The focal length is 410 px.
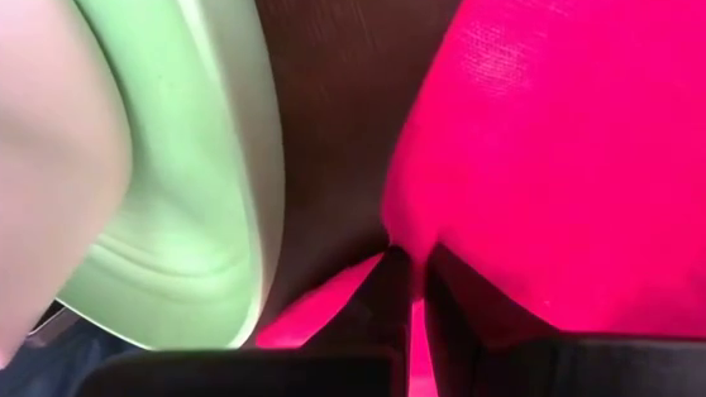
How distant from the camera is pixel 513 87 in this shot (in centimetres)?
8.3

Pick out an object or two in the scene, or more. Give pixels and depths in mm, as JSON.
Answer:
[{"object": "tray", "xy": [196, 151], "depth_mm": 127}]

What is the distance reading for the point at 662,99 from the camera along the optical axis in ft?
0.242

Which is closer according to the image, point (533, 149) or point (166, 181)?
point (533, 149)

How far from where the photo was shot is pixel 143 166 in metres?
0.147

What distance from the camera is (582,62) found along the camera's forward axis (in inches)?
2.97

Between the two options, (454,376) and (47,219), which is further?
(47,219)

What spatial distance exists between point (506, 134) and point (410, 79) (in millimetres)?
25

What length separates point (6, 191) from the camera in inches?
4.22

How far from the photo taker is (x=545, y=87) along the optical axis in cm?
8.1

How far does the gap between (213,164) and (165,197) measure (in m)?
0.039

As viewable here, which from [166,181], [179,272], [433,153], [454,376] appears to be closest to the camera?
[454,376]

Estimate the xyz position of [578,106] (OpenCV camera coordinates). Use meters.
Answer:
(0.046, -0.019, 0.081)

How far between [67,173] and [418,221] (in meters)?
0.100

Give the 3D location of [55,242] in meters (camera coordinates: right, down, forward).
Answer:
(-0.084, 0.012, 0.120)

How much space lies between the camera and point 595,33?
0.071m

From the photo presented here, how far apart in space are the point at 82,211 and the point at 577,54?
0.452 feet

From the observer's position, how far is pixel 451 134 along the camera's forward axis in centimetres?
9.4
